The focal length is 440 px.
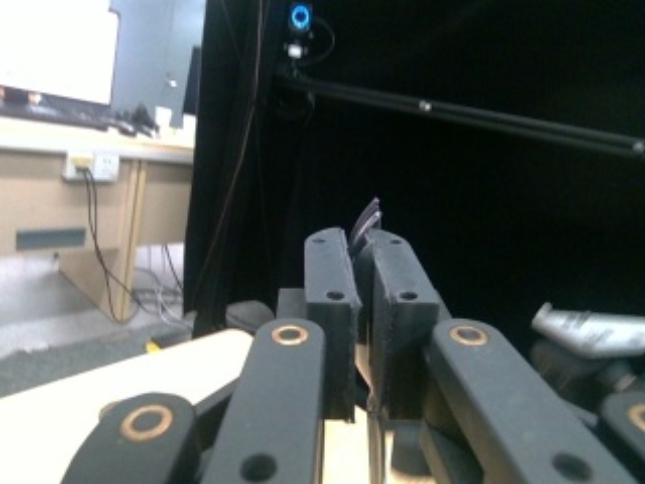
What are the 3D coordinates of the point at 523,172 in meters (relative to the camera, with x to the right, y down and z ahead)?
(0.477, -0.166, 1.054)

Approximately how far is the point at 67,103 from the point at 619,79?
5.684 feet

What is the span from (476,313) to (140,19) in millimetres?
4597

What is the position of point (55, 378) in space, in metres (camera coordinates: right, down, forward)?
(-0.830, 0.423, 1.324)

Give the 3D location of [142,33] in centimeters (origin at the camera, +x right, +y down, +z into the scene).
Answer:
(-184.7, -213.7, 439.5)

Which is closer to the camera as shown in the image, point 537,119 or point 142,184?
point 537,119

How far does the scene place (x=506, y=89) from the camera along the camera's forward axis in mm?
1061

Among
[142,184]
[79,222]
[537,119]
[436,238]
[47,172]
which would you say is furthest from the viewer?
[142,184]

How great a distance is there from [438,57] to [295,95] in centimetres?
50.2

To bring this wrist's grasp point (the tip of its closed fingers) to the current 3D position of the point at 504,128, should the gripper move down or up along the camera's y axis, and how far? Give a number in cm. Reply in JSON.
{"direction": "up", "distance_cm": 27.4}

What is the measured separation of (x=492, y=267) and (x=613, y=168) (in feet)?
1.121

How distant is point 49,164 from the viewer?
1319 millimetres

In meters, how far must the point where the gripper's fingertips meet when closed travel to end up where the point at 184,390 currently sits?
0.492

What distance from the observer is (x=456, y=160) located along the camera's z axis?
1157mm

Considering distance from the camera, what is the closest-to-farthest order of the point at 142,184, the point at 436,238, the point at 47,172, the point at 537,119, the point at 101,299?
the point at 537,119 < the point at 436,238 < the point at 47,172 < the point at 142,184 < the point at 101,299

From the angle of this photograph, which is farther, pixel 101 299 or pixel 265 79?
pixel 101 299

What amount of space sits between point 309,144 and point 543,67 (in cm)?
73.7

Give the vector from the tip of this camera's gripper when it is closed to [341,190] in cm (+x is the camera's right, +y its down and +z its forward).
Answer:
(5.5, -17.4, 130.9)

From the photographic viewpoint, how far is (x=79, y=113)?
1625mm

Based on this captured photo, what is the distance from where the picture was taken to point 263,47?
136.4cm

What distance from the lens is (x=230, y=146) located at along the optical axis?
1.450 metres

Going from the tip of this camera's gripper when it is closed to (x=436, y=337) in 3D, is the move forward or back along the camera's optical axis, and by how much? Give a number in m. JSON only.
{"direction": "back", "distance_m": 0.040}

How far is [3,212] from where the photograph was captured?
1272 millimetres

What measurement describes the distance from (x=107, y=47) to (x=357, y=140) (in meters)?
1.056

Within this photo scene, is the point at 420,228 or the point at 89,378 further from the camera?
the point at 420,228

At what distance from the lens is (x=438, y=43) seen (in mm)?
1164

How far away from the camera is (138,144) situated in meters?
1.516
